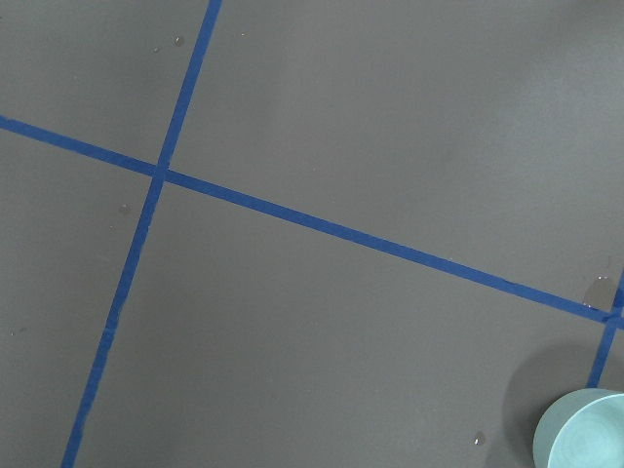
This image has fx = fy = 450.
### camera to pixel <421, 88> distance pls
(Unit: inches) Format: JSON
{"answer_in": 14.9}

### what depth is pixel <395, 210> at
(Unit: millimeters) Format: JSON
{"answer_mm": 380}

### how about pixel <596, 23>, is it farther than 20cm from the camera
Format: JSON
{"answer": true}

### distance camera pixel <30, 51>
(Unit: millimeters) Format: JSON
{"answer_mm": 373}

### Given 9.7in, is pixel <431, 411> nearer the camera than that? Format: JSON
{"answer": false}

